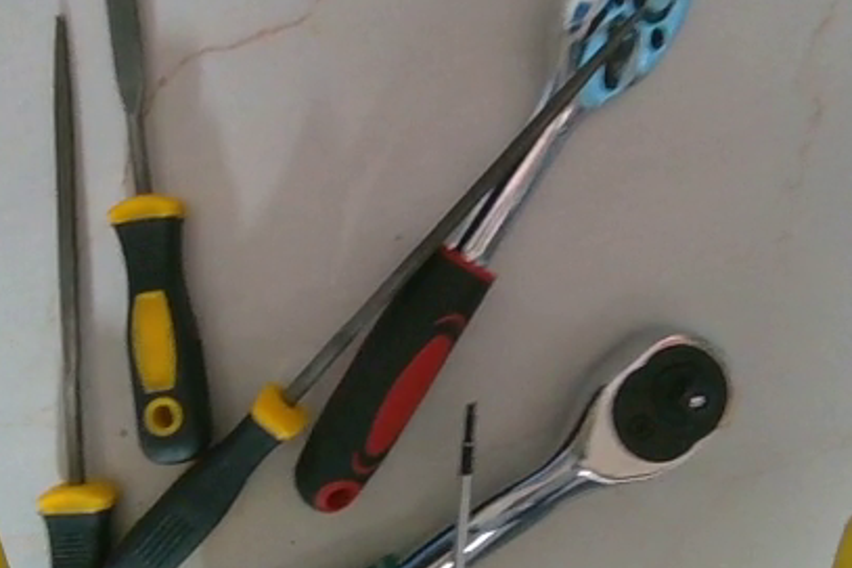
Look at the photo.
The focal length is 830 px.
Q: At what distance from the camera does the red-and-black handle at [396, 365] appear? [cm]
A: 18.0 cm.
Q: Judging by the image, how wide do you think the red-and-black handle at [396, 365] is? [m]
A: 0.018 m.
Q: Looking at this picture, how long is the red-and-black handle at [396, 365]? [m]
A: 0.064 m.
